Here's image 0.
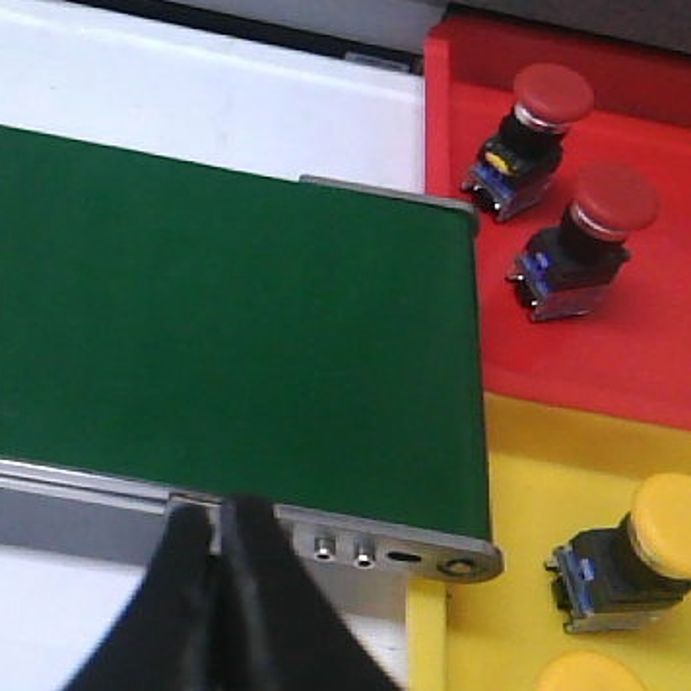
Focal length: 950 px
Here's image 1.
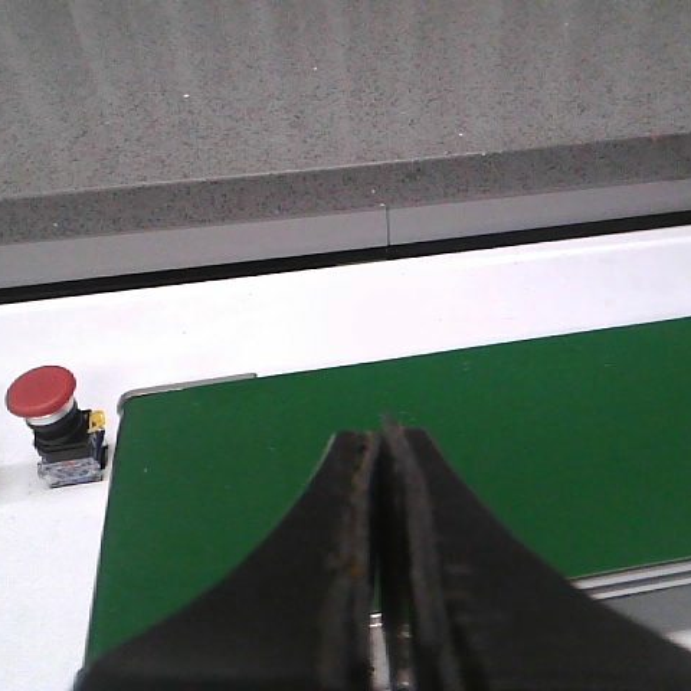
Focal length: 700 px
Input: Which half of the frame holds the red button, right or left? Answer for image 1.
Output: left
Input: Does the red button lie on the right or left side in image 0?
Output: right
